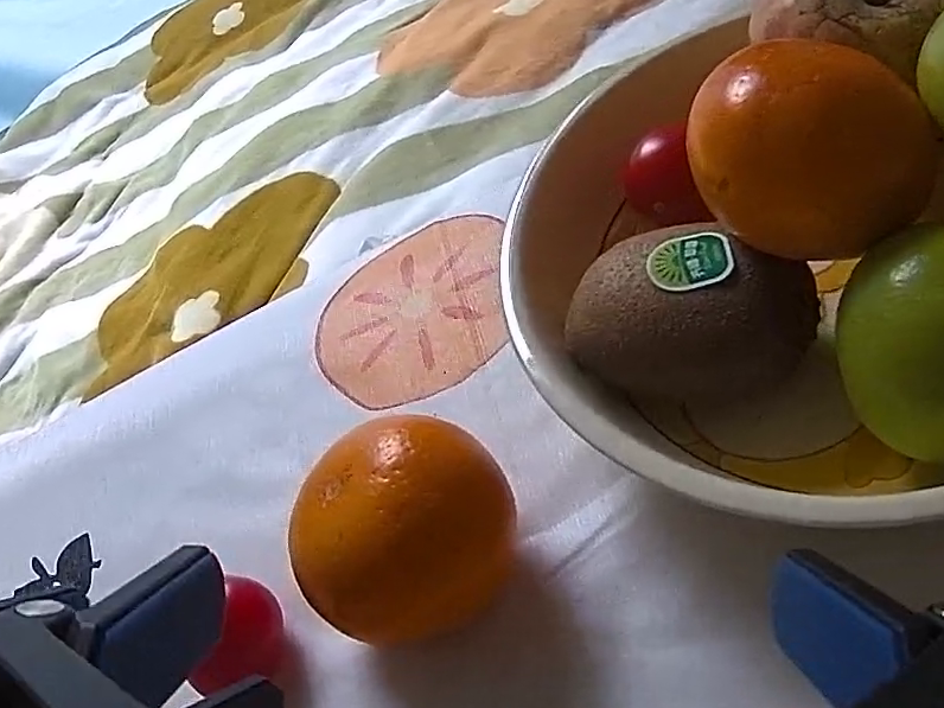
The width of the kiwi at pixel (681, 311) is 43 millimetres.
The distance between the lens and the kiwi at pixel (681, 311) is 205 millimetres.
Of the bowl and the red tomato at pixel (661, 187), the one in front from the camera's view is the bowl.
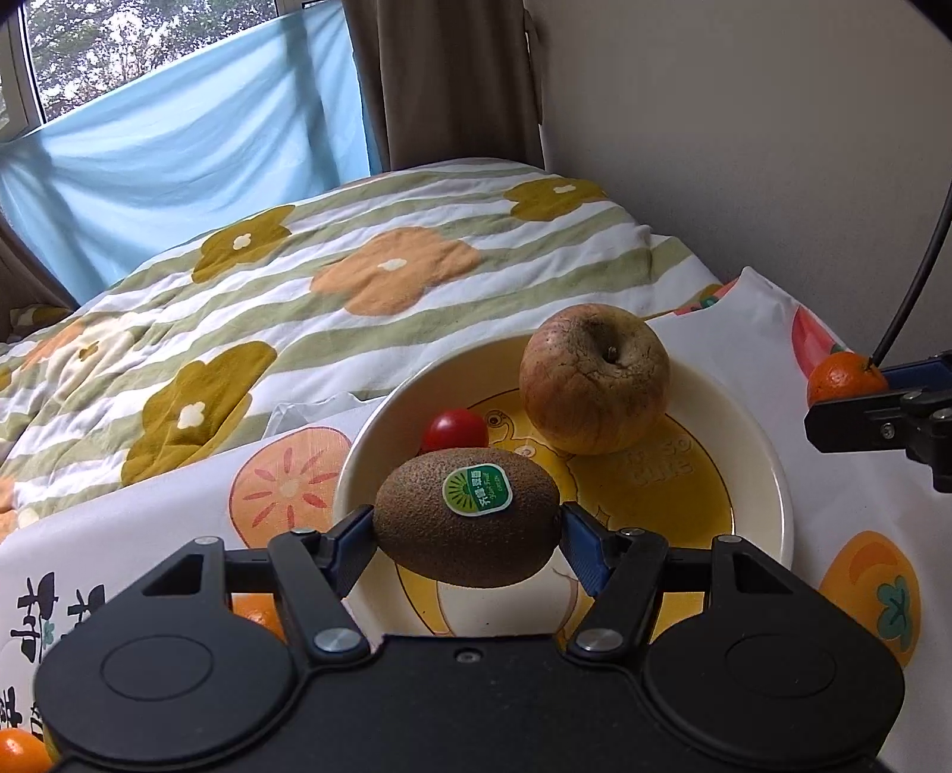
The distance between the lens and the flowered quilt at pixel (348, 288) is 692 millimetres.
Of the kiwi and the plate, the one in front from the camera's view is the kiwi.
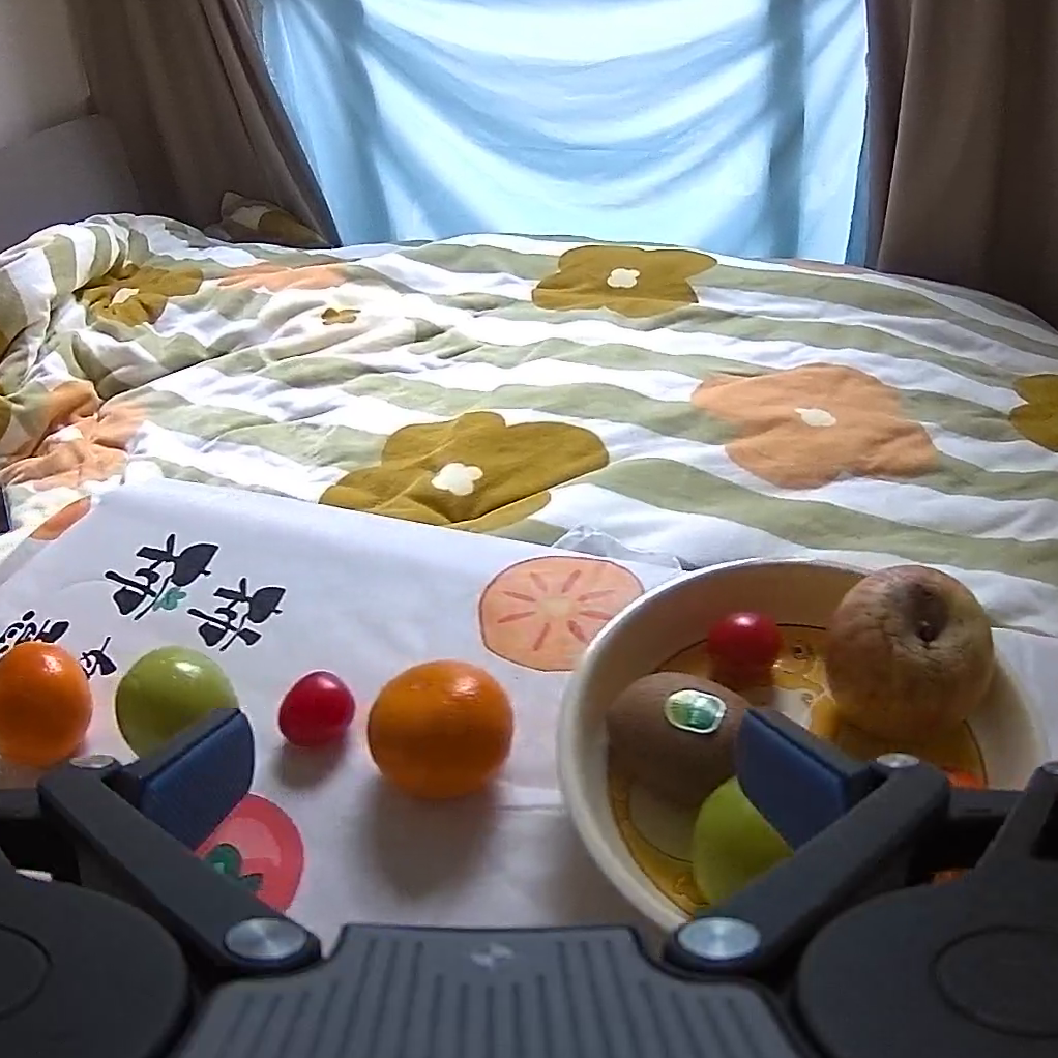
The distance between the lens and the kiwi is 263 millimetres.
